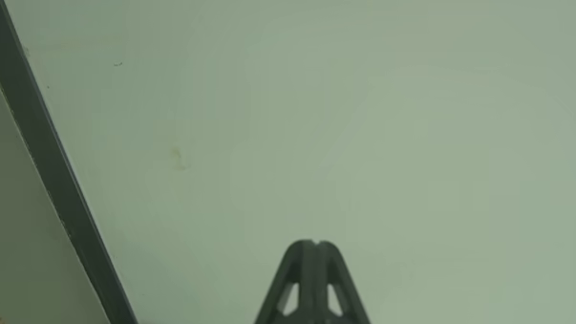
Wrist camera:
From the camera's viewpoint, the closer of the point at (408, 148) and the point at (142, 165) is the point at (408, 148).
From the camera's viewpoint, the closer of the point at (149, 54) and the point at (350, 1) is the point at (350, 1).
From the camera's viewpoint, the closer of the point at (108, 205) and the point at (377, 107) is the point at (377, 107).
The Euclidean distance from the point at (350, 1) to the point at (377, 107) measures 10.6 centimeters.
